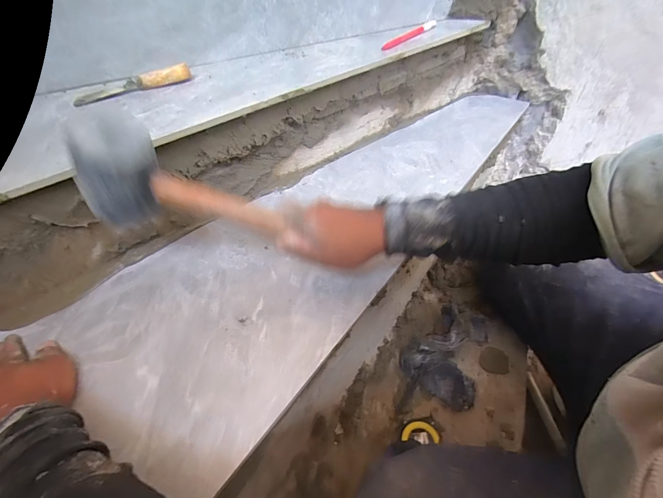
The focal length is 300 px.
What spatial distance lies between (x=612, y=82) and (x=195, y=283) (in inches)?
34.64

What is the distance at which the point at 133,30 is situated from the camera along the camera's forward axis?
0.465 meters

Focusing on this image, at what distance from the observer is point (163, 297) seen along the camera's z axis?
40.2 cm

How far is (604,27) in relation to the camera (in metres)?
0.546

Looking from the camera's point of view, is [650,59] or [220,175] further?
[650,59]

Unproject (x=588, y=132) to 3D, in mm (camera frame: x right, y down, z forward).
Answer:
(601, -272, 711)

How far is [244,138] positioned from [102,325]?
0.304 m

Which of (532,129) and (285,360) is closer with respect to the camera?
(285,360)

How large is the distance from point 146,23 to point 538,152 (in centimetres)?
83.8

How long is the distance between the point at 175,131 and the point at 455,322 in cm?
54.4

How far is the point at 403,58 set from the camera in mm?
493

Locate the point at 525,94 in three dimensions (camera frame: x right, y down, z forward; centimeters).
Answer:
(41.9, -33.2, 65.6)

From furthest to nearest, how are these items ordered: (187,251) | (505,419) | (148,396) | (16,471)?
(505,419) → (187,251) → (148,396) → (16,471)

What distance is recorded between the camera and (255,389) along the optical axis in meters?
0.322

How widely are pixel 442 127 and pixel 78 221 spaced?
62.7 centimetres

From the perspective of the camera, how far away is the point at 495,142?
57.0 cm

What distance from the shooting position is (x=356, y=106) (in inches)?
20.85

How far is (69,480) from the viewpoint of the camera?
0.197 meters

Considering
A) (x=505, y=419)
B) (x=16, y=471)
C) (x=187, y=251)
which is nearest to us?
(x=16, y=471)

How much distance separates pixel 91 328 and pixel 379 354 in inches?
17.92

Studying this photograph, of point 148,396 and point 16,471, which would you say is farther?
point 148,396

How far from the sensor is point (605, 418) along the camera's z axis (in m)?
0.246

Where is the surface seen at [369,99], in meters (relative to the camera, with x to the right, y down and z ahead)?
(0.067, -0.261, 0.532)
